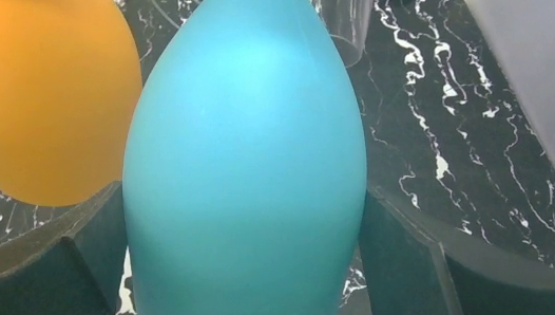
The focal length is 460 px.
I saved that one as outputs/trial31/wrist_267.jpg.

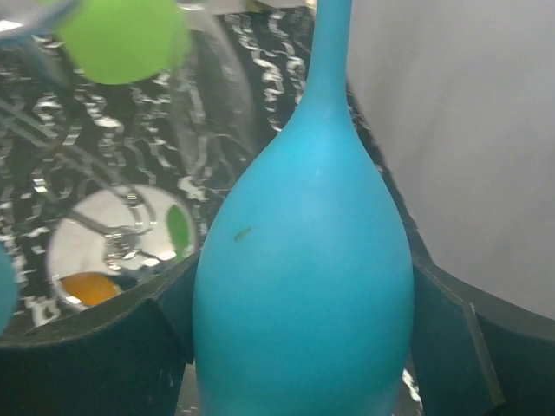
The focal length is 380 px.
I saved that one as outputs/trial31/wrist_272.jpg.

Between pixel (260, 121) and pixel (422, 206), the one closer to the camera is pixel (422, 206).
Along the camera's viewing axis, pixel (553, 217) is 24.3cm out.
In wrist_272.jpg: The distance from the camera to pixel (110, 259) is 37.6cm.
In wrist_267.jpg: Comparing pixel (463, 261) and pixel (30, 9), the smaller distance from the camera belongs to pixel (463, 261).
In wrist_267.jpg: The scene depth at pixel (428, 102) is 50.5cm.
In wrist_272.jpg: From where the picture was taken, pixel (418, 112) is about 36.7cm away.
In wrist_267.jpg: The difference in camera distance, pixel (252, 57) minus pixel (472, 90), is -41.9cm.
